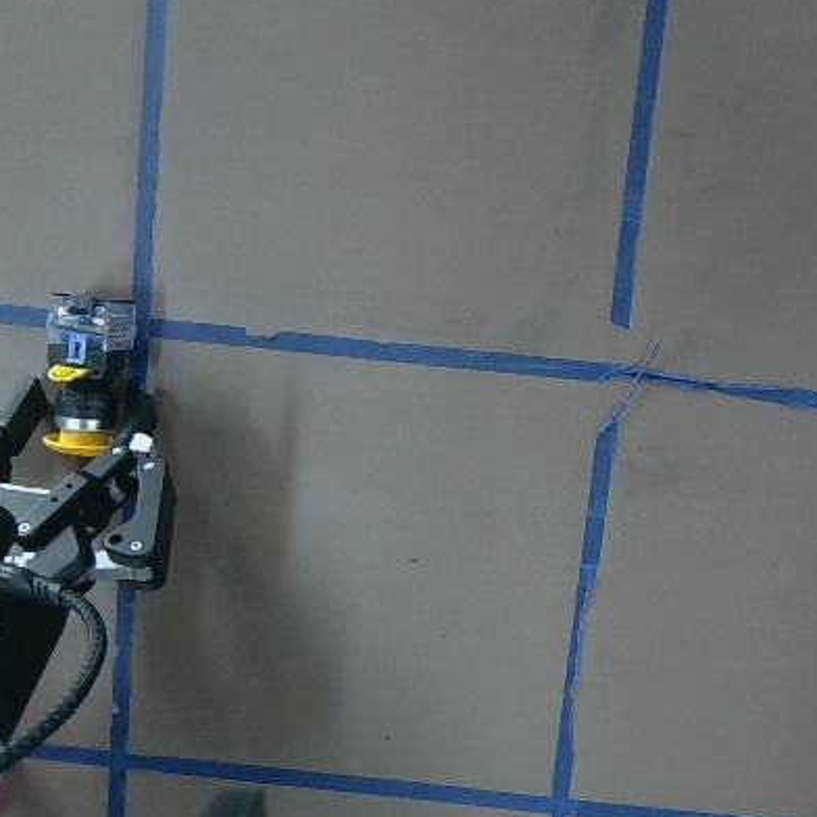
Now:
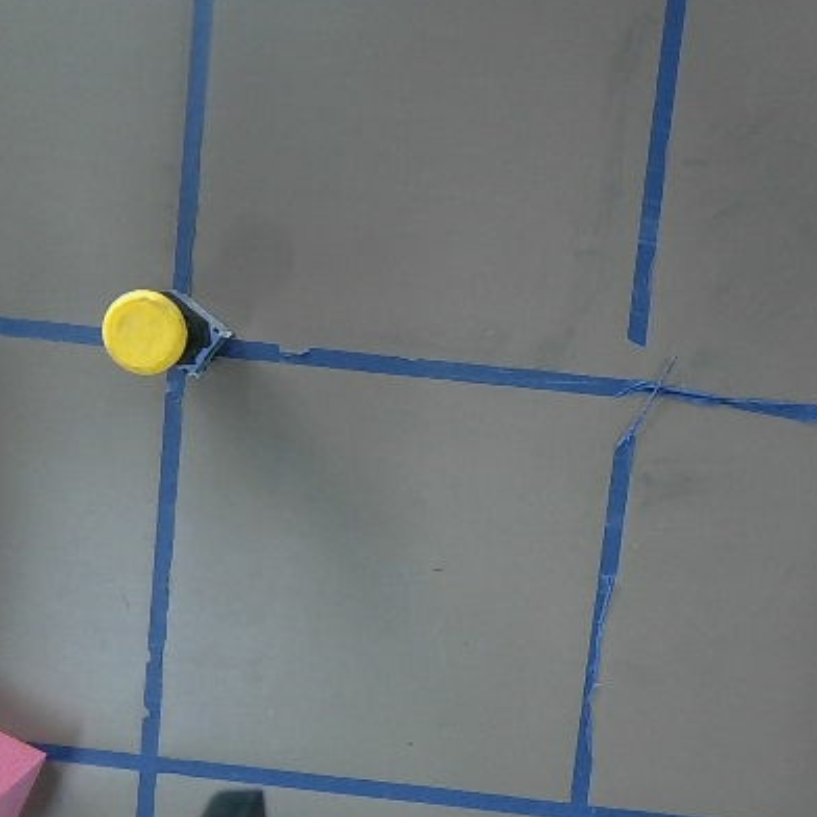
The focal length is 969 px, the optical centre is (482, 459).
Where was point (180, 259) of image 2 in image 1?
[140, 237]
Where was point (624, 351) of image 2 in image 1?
[606, 333]
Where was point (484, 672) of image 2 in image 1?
[463, 665]
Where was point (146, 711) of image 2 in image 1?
[115, 707]
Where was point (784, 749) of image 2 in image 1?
[770, 741]
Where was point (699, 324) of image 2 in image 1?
[684, 305]
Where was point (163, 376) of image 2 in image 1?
[122, 361]
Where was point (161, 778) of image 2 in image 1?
[131, 774]
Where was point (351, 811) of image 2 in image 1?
[327, 807]
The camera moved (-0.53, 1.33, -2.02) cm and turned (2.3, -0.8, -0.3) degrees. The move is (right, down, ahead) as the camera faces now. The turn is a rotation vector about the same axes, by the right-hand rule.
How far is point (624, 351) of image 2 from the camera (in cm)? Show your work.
In image 1: (606, 333)
Lens distortion: small
Corrected for the turn = (606, 333) rotated by (-2.3, 0.8, 0.3) degrees = (620, 373)
Disparity in y = 373 - 351 = 22 px
Pixels from centre = 373 - 459 = -86 px
Depth = (focal length * move down - pixels from centre * move ahead) / disparity = (969 * 1.33 - (-86) * (-2.02)) / 22 = (1288.77 - 173.72) / 22 = 1115.05 / 22 = 50.7 cm
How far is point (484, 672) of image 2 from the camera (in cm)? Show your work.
In image 1: (463, 665)
Lens distortion: small
Corrected for the turn = (463, 665) rotated by (-2.3, 0.8, 0.3) degrees = (475, 706)
Disparity in y = 706 - 672 = 34 px
Pixels from centre = 706 - 459 = 247 px
Depth = (focal length * move down - pixels from centre * move ahead) / disparity = (969 * 1.33 - 247 * (-2.02)) / 34 = (1288.77 - (-498.94)) / 34 = 1787.71 / 34 = 52.6 cm
